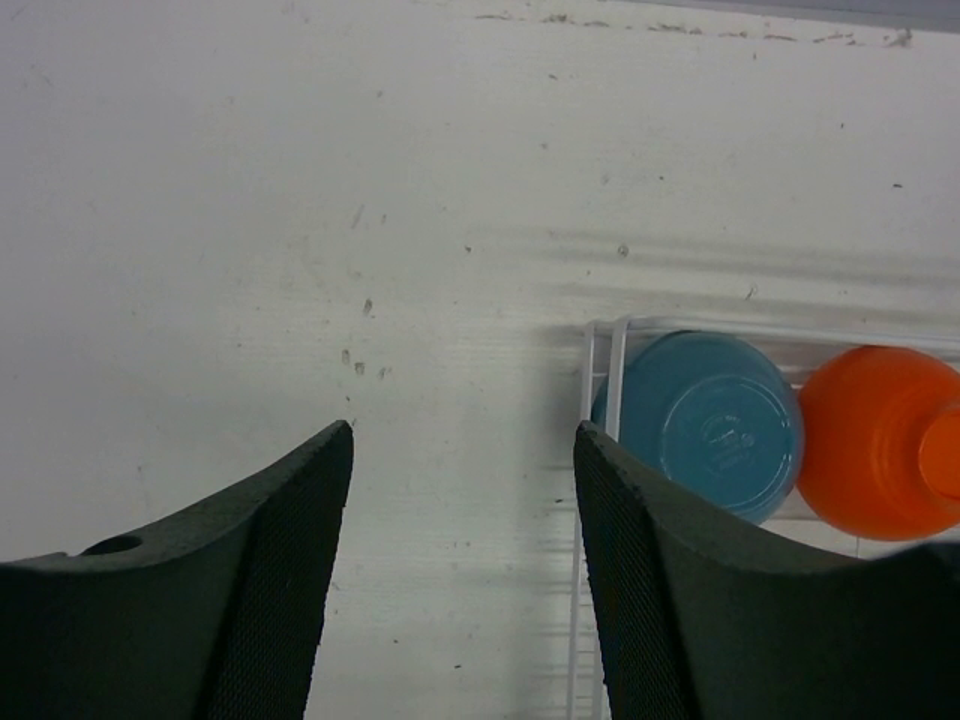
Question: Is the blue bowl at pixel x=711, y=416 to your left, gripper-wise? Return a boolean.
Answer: false

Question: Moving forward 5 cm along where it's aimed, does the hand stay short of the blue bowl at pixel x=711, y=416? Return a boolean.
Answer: true

